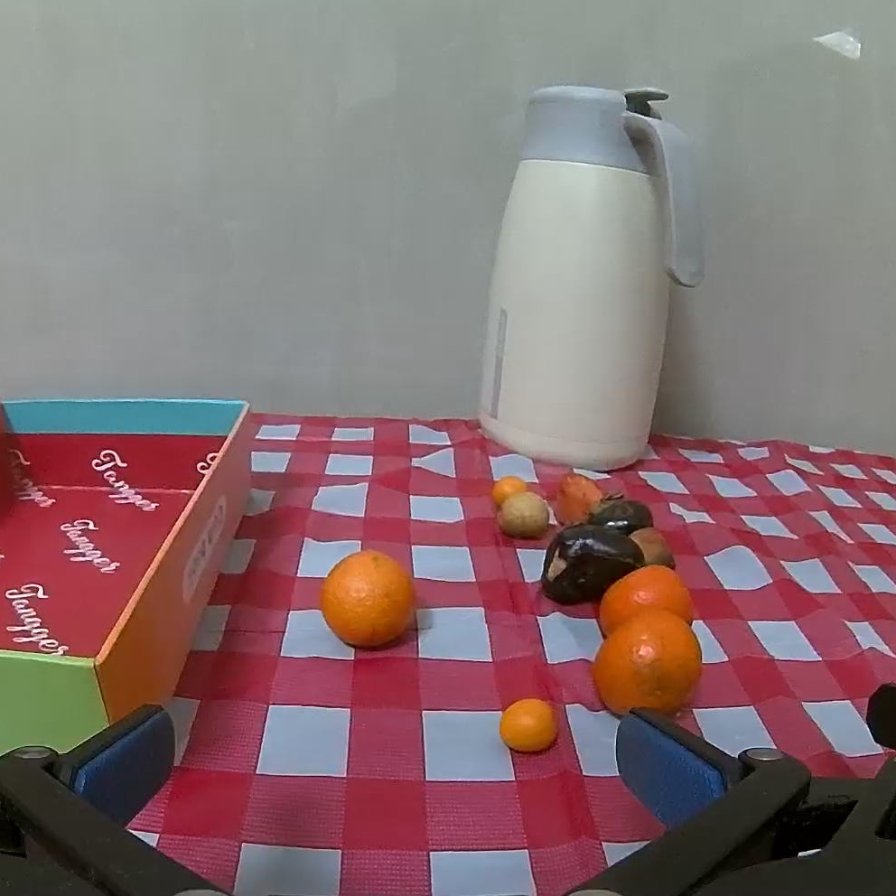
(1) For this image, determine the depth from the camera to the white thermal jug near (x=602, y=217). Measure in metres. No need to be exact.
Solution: That's 0.38 m.
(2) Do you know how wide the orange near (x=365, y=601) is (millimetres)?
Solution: Best guess: 38 mm.
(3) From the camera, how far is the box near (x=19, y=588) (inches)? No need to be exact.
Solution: About 11 in from the camera.
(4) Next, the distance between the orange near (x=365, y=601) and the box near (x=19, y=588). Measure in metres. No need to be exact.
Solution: I'd say 0.17 m.
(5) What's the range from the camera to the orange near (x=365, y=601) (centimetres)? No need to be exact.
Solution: The camera is 26 cm from the orange near (x=365, y=601).
